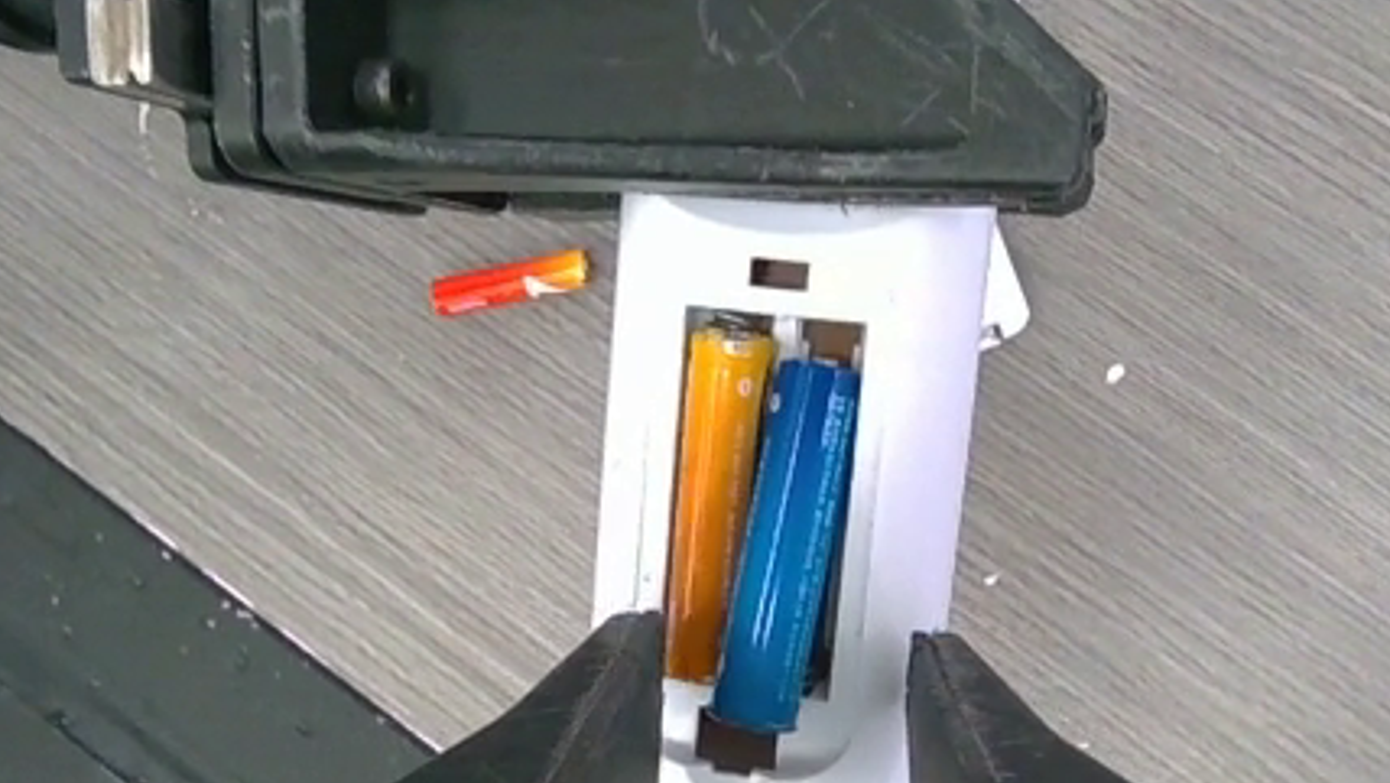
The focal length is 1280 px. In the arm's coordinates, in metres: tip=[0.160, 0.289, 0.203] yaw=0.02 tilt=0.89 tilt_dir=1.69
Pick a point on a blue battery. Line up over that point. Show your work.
Blue battery: pixel (810, 440)
Spot straight below the gripper: (779, 649)
Offset right in the picture ≈ 0.003 m
Offset up in the picture ≈ 0.025 m
Picture right, in the arm's axes = (cos(yaw), sin(yaw)) = (cos(0.02), sin(0.02)) = (1.000, 0.020)
Picture up, in the arm's axes = (-sin(yaw), cos(yaw)) = (-0.020, 1.000)
Move = offset right × picture right + offset up × picture up = 0.003 × (1.000, 0.020) + 0.025 × (-0.020, 1.000) = (0.003, 0.025) m
New position = tip + move = (0.160, 0.289) + (0.003, 0.025) = (0.163, 0.314) m
Length of the move = √(0.003² + 0.025²) = 0.025 m
Lined up already (within 0.02 m)? 0.025 ≥ 0.02, so no
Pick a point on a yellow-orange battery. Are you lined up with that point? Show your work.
Yellow-orange battery: pixel (729, 359)
Spot straight below the gripper: (779, 649)
Offset right in the picture ≈ -0.005 m
Offset up in the picture ≈ 0.034 m
Picture right, in the arm's axes = (cos(yaw), sin(yaw)) = (cos(0.02), sin(0.02)) = (1.000, 0.020)
Picture up, in the arm's axes = (-sin(yaw), cos(yaw)) = (-0.020, 1.000)
Move = offset right × picture right + offset up × picture up = -0.005 × (1.000, 0.020) + 0.034 × (-0.020, 1.000) = (-0.006, 0.034) m
New position = tip + move = (0.160, 0.289) + (-0.006, 0.034) = (0.154, 0.323) m
Length of the move = √((-0.006)² + 0.034²) = 0.035 m
Lined up (within 0.02 m)? 0.035 ≥ 0.02, so no
